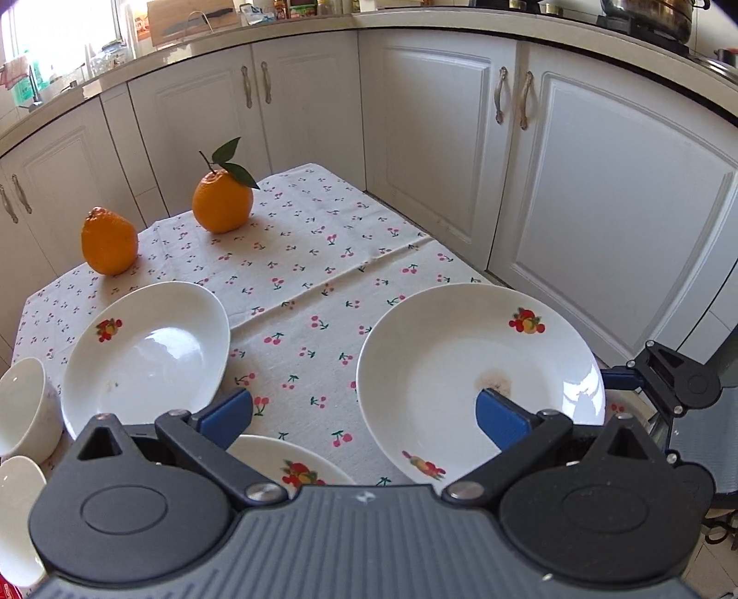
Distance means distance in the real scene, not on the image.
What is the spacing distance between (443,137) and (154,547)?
1.035 meters

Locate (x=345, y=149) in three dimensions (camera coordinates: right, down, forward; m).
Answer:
(-0.075, -0.611, 1.212)

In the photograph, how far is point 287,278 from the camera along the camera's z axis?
35.4 centimetres

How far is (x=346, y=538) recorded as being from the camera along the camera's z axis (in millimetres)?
46

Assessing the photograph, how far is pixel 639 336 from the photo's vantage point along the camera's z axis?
626 millimetres

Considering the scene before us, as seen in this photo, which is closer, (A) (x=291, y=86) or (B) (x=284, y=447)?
(B) (x=284, y=447)

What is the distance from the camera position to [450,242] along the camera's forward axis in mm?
1093

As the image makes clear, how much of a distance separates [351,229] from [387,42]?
0.853m

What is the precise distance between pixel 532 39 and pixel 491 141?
0.301 m

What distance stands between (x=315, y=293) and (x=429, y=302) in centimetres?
11.5

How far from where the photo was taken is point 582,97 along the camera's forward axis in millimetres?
489

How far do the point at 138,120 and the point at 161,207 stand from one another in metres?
0.307

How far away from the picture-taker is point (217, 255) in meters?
0.391

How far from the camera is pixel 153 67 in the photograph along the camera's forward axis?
62.1cm

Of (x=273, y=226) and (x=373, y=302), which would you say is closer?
(x=373, y=302)

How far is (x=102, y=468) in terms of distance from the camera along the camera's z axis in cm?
5.5

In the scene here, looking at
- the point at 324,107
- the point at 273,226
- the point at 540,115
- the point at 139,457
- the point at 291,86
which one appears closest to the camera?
the point at 139,457

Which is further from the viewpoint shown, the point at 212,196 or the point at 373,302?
the point at 212,196

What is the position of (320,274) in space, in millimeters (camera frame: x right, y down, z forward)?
(-46, -37, 354)

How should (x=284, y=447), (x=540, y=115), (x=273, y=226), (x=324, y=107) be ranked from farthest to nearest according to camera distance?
1. (x=324, y=107)
2. (x=540, y=115)
3. (x=273, y=226)
4. (x=284, y=447)

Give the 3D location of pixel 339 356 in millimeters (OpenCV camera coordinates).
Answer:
(-21, 38, 283)

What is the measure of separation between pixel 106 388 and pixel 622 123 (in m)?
0.880

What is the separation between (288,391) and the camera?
0.260 m
